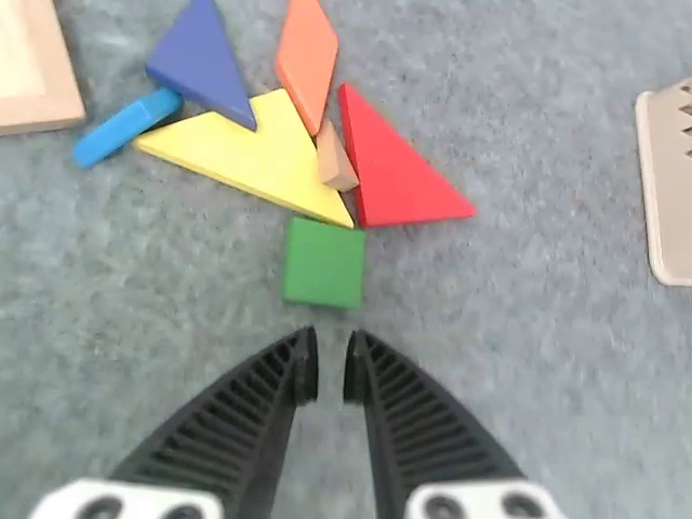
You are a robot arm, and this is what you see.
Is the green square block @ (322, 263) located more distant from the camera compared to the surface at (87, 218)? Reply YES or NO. YES
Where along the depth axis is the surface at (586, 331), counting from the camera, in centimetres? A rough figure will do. 29
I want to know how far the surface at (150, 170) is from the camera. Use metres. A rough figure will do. 0.19
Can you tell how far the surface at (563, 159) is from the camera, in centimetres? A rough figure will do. 30
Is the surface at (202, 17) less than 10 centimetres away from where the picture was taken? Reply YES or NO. NO
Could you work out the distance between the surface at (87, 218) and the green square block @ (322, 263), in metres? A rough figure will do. 0.09
